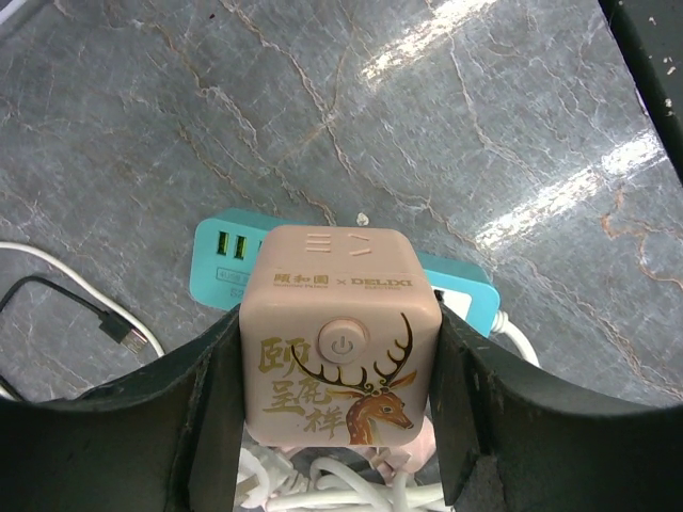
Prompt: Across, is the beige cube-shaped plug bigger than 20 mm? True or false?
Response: True.

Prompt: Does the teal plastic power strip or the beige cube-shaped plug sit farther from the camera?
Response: teal plastic power strip

